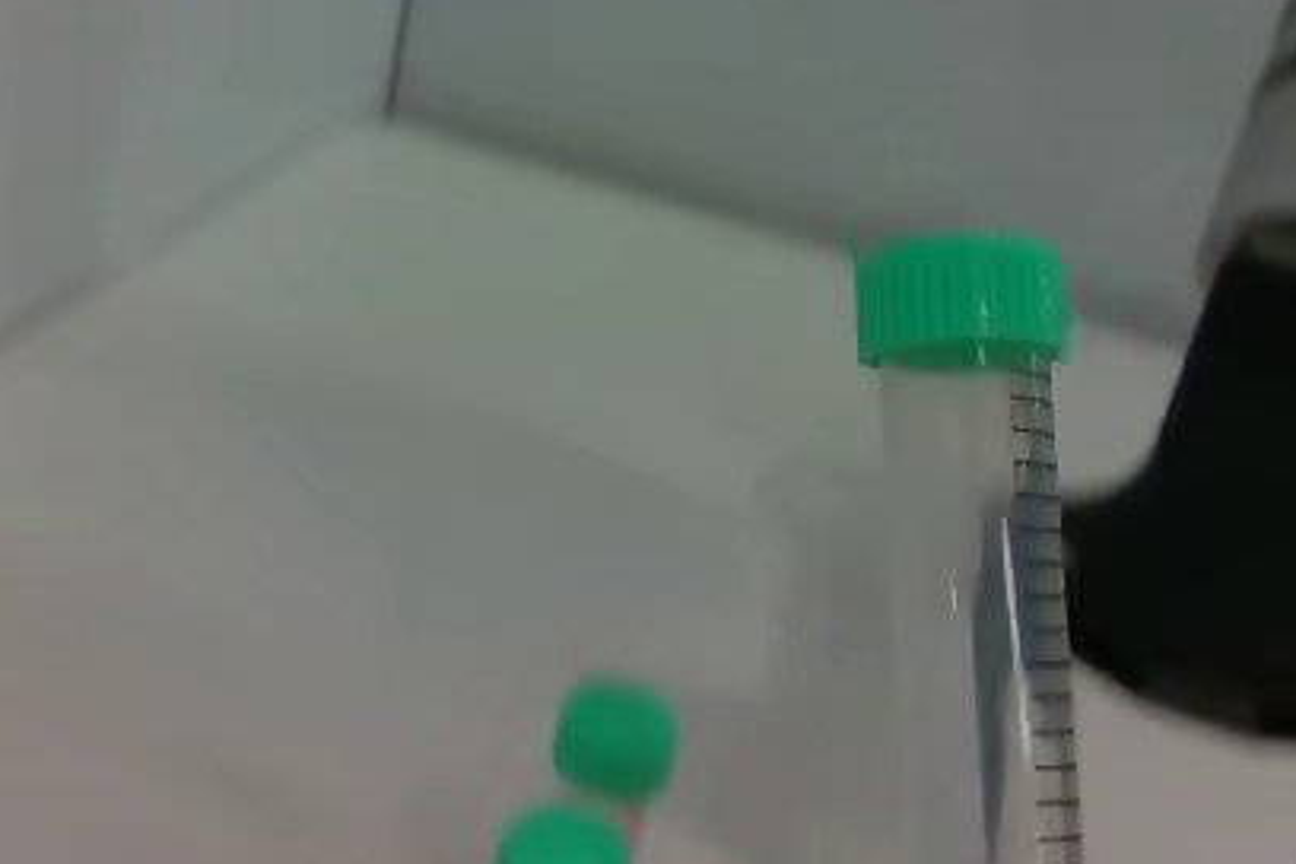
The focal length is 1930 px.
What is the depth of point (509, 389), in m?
0.698
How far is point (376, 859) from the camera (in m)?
0.461
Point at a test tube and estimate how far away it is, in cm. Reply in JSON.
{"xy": [621, 729], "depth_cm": 33.4}
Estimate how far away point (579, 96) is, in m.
0.886
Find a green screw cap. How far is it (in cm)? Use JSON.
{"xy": [563, 856], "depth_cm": 29.9}
